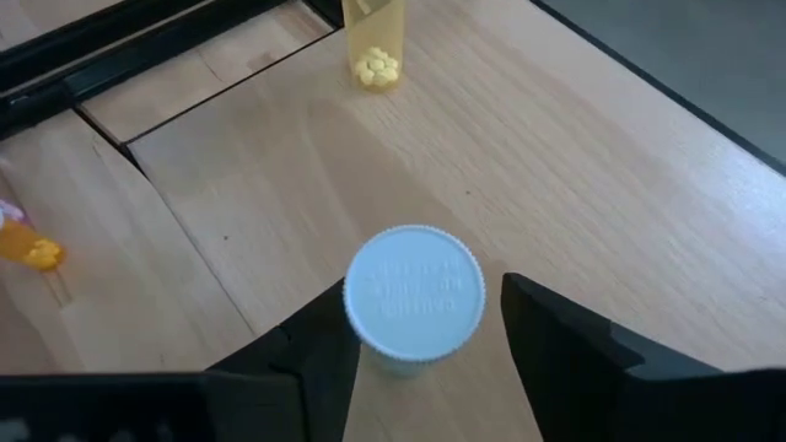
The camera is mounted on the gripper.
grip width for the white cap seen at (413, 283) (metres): 0.03
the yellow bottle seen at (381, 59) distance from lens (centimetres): 16
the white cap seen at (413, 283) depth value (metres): 0.08
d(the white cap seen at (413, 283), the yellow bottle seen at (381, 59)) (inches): 5
